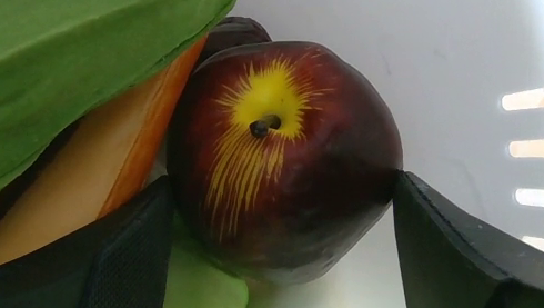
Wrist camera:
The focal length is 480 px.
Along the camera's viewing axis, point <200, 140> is 0.125 m out.
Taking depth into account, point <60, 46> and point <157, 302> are 0.070 m apart.
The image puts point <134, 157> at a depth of 0.116 m.
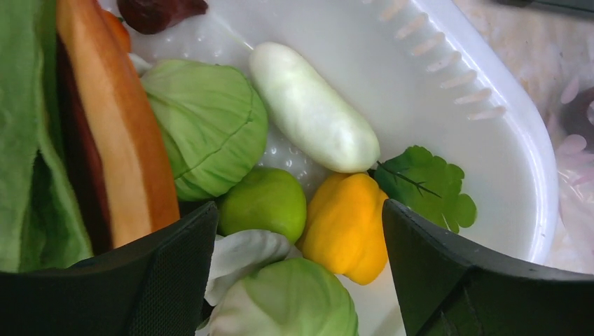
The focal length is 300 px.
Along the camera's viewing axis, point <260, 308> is 0.159 m out.
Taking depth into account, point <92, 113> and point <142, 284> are 0.105 m apart.
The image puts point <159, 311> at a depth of 0.086 m.
